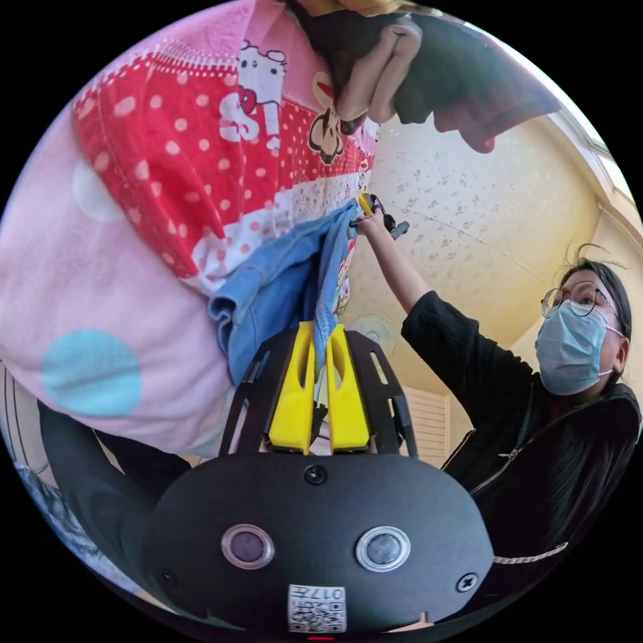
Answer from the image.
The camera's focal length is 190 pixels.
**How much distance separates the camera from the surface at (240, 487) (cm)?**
Around 4.1 centimetres.

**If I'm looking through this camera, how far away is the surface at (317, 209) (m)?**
0.302 metres, roughly.

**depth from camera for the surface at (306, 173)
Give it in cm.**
20.9 centimetres from the camera.

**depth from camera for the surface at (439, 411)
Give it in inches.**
Somewhere near 96.3 inches.

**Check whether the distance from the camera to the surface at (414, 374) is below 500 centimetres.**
Yes

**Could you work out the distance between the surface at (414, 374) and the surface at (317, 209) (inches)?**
It's about 102.7 inches.

